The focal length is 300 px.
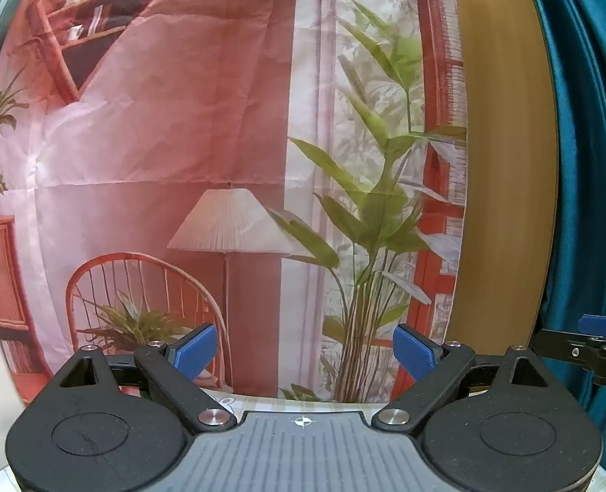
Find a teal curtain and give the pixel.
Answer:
[595,163]

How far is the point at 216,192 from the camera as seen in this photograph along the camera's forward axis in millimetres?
618

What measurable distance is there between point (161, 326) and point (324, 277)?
0.43 metres

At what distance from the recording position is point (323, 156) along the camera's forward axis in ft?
1.95

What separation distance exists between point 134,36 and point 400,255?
2.855ft

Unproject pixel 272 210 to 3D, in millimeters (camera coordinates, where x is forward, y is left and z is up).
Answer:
(619, 64, 73)

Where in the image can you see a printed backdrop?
[187, 163]

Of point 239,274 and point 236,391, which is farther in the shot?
point 236,391

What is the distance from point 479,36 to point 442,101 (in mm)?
339

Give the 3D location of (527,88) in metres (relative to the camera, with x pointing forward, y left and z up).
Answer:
(0.613, -0.658, 0.468)

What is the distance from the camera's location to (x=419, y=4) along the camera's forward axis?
20.88 inches

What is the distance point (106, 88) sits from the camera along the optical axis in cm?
58.6

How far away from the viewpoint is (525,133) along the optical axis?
0.63m

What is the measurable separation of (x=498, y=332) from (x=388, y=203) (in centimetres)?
50.2

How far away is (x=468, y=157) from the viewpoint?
0.59 m

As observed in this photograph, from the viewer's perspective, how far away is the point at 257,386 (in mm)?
736

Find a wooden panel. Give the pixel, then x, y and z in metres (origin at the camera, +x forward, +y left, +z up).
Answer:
(505, 183), at (0.647, -0.527, 0.164)

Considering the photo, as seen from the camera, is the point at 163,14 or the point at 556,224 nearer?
the point at 163,14

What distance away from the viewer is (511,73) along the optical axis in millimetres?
612

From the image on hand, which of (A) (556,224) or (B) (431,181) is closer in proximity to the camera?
(B) (431,181)
